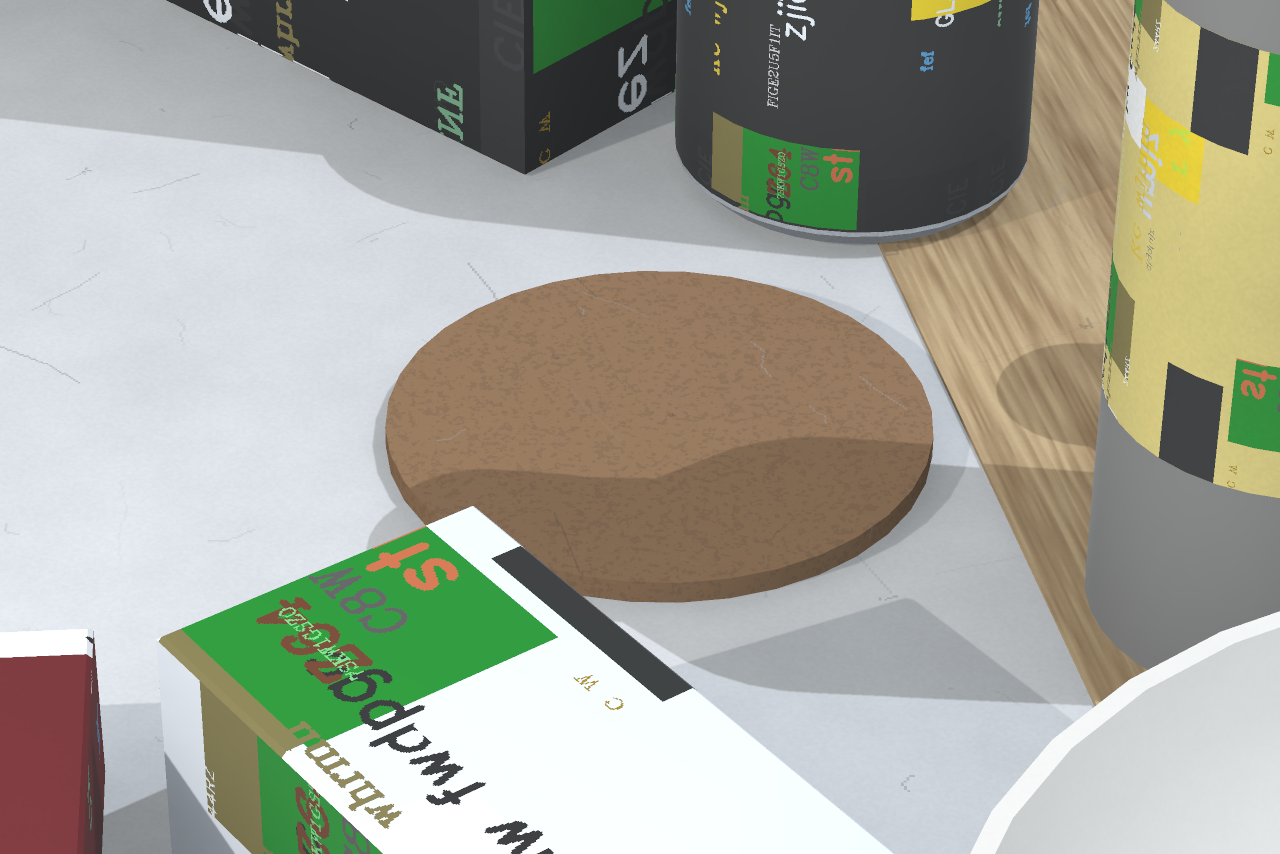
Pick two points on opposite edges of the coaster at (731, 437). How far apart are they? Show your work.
Physical span: about 9.2 cm
Edge pixels: (385, 437), (932, 437)
Span in the image = 932 - 385 = 547 px
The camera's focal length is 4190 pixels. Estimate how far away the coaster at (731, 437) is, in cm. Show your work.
Distance from the camera = focal length * physical span / span in the image = 4190 * 9.2 / 547 = 70.5 cm
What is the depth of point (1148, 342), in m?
0.630
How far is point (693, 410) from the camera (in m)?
0.712
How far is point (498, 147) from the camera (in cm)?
78.3
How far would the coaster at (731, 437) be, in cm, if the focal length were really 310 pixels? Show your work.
Distance from the camera = focal length * physical span / span in the image = 310 * 9.2 / 547 = 5.2 cm
